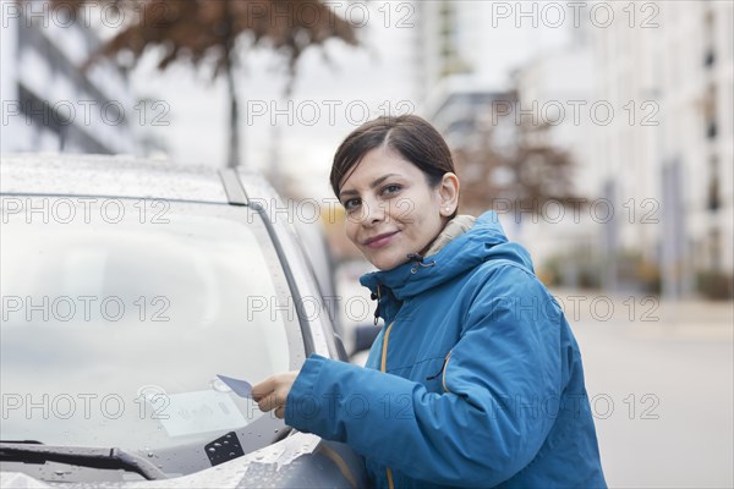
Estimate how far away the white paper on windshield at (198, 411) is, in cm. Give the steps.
Opposite edges: (154, 416), (239, 408)
True span ≈ 17.8 cm
Span in pixels = √((239 − 154)² + (416 − 408)²) = 85 px
Focal length ≈ 990 px
Distance = focal length × true span ÷ span in pixels = 990 × 17.8 ÷ 85 = 207.3 cm
